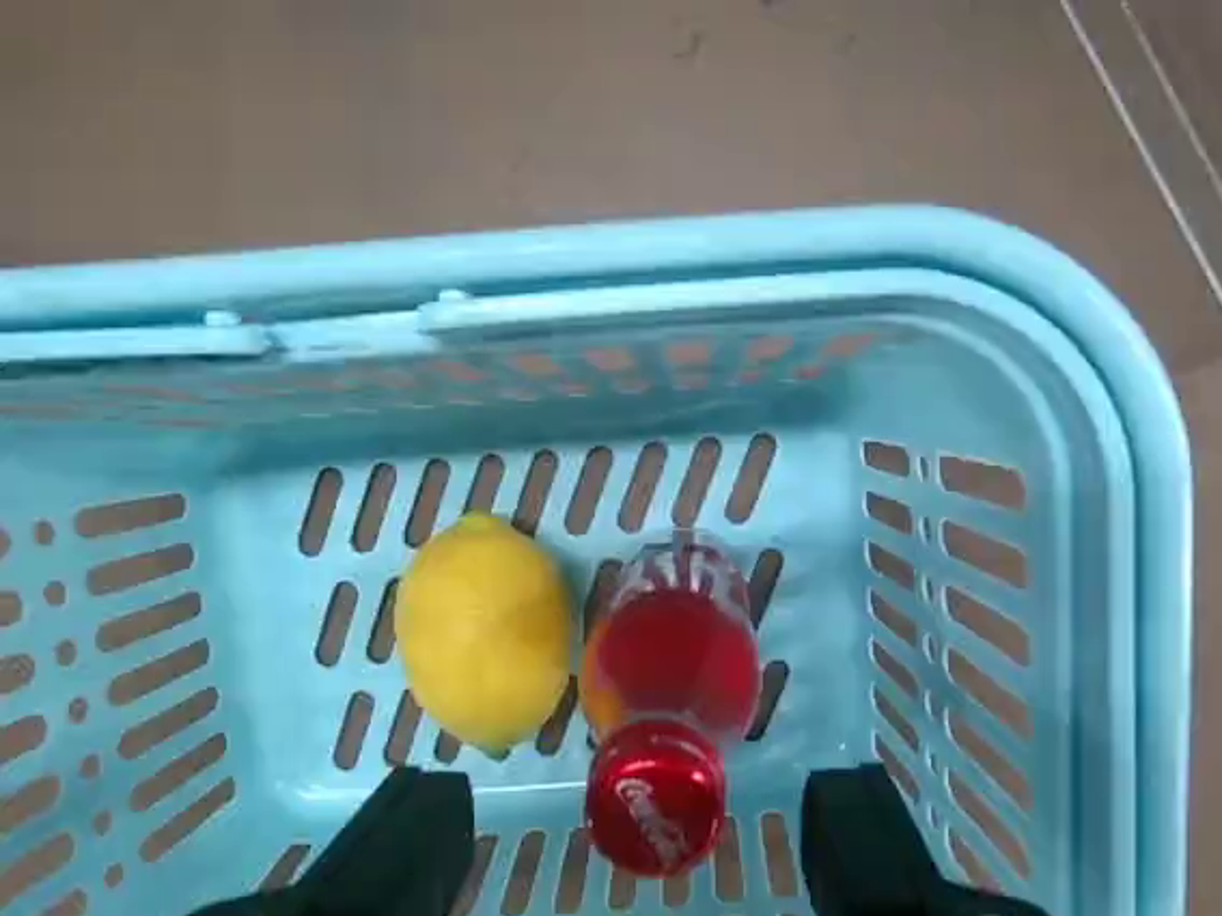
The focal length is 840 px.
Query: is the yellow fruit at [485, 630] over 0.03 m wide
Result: Yes
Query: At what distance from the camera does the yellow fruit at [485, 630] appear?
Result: About 28.8 cm
